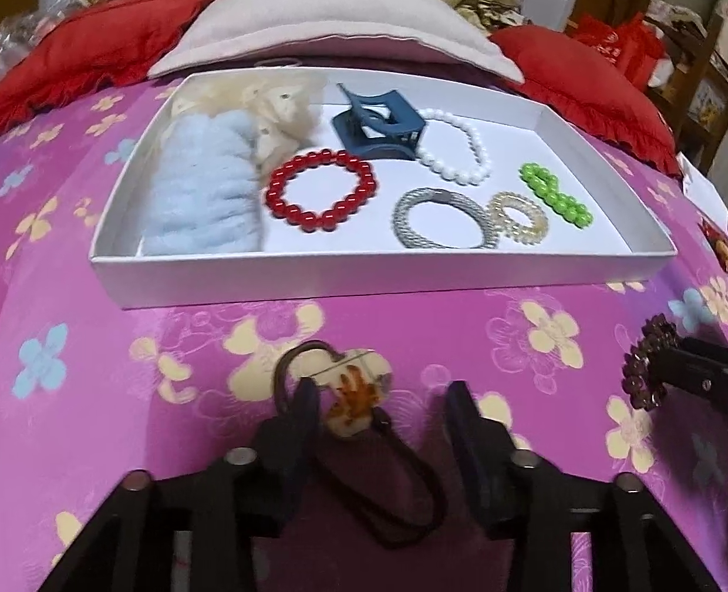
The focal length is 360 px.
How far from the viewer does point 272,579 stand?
0.09m

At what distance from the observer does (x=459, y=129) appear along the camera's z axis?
0.931 ft

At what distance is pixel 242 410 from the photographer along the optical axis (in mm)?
122

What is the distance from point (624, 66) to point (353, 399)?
4.178ft

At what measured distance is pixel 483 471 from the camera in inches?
2.94

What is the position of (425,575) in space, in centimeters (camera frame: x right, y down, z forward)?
(1.9, 9.4, 9.3)

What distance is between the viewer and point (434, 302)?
0.16 m

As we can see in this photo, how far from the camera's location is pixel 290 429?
9.0 cm

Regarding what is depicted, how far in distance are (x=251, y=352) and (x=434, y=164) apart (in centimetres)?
17.0

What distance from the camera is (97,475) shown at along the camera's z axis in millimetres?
94

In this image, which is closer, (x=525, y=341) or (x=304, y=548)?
(x=304, y=548)

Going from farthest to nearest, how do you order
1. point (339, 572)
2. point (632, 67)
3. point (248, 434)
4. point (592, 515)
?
1. point (632, 67)
2. point (248, 434)
3. point (339, 572)
4. point (592, 515)

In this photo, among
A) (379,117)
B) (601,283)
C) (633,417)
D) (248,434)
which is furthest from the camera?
(379,117)

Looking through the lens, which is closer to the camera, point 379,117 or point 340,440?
point 340,440

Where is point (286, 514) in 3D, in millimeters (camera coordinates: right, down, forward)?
(-18, 48, 68)

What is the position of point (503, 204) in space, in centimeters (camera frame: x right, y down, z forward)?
(8.9, -5.9, 21.5)

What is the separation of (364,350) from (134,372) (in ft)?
0.31

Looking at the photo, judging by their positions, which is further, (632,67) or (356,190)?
(632,67)

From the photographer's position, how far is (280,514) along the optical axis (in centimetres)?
6.7

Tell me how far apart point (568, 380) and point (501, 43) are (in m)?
0.55

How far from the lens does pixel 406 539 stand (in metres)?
0.10

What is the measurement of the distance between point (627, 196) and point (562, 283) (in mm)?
128

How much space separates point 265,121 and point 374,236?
0.320ft
